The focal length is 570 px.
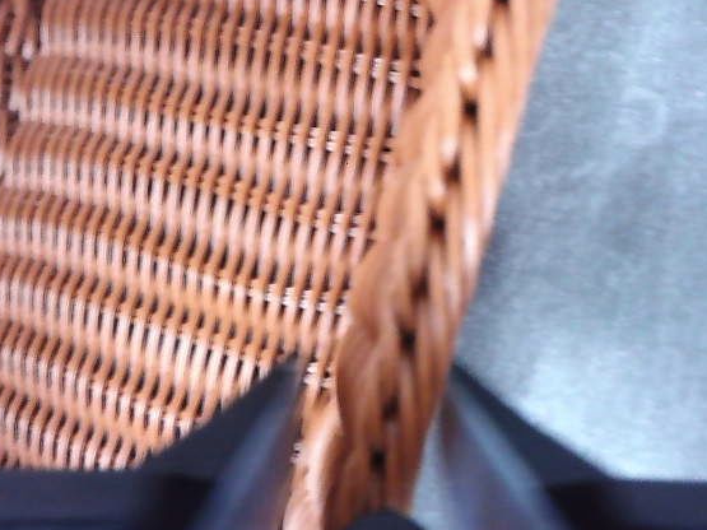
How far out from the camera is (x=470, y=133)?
9.8 centimetres

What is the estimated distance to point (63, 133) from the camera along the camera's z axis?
18.8 cm

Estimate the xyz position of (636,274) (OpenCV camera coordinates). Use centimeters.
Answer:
(7.3, 0.2, 14.7)

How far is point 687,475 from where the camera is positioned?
14.4 cm

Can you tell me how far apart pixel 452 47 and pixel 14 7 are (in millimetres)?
157

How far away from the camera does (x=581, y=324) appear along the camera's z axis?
151 millimetres

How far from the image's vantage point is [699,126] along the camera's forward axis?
14.1 cm

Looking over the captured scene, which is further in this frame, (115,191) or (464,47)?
(115,191)

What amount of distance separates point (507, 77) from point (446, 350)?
49 millimetres

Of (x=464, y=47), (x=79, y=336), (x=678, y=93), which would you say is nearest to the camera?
(x=464, y=47)

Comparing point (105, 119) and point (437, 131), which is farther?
point (105, 119)

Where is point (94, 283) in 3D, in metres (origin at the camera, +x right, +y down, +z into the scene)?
(-0.081, 0.006, 0.185)

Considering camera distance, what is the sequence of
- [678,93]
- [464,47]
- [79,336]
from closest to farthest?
1. [464,47]
2. [678,93]
3. [79,336]

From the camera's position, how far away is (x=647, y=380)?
14.7 centimetres

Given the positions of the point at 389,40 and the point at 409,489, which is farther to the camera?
the point at 389,40

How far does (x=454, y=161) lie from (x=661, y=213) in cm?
7.7

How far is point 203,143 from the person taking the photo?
0.173m

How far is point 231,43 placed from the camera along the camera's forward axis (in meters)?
0.170

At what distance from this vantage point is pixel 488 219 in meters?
0.100

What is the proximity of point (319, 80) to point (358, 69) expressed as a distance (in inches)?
0.49

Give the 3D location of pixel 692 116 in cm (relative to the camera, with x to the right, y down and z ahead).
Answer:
(8.5, -3.8, 14.2)

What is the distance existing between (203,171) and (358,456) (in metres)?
0.106

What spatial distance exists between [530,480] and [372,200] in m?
0.096
